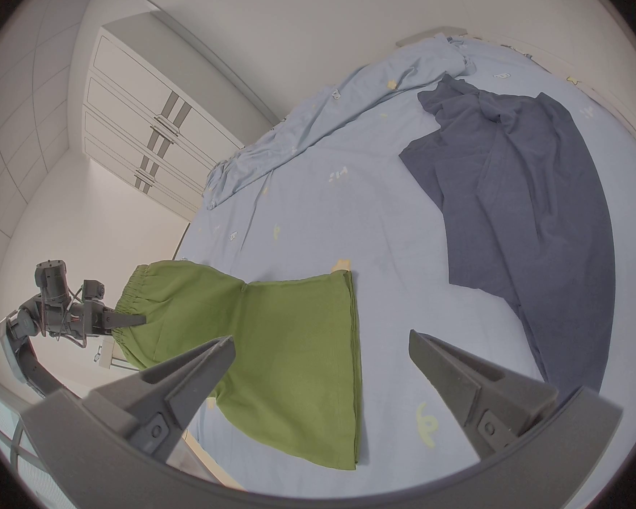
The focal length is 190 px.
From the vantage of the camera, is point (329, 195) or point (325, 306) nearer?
point (325, 306)

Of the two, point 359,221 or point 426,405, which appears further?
point 359,221

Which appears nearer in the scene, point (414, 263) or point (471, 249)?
point (471, 249)

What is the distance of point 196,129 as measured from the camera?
3.371ft

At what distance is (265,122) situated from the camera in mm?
1378

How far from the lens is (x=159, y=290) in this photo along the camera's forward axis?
0.844 feet

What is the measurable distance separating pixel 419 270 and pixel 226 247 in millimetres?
572

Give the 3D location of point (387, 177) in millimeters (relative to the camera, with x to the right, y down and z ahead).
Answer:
(130, -143, 321)

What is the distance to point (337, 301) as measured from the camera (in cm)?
26.5

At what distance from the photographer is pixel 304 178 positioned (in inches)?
19.42

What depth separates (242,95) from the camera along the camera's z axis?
1.189 meters

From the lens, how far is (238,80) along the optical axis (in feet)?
3.552

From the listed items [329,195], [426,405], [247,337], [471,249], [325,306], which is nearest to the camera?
[426,405]

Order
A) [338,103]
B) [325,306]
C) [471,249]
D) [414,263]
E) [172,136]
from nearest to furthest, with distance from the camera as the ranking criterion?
[471,249]
[414,263]
[325,306]
[338,103]
[172,136]

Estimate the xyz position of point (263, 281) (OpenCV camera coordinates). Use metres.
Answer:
(-0.118, 0.059, 0.397)

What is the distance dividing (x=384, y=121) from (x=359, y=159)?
152mm

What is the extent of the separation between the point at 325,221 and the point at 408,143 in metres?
0.238

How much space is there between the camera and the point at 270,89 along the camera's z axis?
1.175 meters

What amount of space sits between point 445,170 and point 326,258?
0.242 meters

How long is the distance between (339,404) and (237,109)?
172.0cm

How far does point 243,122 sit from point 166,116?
23.24 inches

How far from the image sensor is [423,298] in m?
0.206

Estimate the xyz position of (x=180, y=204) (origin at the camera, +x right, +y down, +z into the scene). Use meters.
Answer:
(-1.617, -0.570, 1.838)
